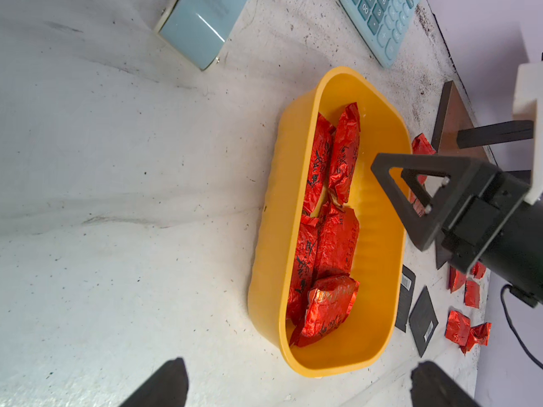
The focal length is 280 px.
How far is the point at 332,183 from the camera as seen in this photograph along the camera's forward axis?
27.1 centimetres

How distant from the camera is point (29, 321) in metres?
0.17

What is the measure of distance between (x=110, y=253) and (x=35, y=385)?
0.250ft

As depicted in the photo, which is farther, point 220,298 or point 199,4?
point 220,298

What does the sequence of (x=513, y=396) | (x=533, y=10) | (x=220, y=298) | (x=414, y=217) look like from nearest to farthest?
1. (x=414, y=217)
2. (x=220, y=298)
3. (x=533, y=10)
4. (x=513, y=396)

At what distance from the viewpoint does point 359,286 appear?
12.50 inches

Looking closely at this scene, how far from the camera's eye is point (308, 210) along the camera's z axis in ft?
0.91

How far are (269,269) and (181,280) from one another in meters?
0.07

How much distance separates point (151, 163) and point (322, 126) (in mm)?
158

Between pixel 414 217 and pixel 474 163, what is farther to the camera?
pixel 414 217

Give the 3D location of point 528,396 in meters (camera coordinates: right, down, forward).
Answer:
(0.604, 0.425, 0.576)

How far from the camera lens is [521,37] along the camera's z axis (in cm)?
45.0

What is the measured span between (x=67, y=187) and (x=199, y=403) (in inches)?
6.93

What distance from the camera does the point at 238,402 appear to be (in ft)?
0.81

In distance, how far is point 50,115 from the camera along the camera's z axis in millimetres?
181

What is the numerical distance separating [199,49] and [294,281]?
0.601ft

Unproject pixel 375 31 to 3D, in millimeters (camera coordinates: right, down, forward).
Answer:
(134, -205, 356)

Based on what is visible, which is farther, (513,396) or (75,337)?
(513,396)

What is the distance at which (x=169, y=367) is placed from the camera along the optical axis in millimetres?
89

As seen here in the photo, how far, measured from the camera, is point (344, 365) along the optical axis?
233 millimetres

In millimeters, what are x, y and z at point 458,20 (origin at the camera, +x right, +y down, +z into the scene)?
(330, -301, 473)

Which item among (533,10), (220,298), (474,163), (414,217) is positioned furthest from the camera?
(533,10)

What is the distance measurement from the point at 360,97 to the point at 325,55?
0.08m
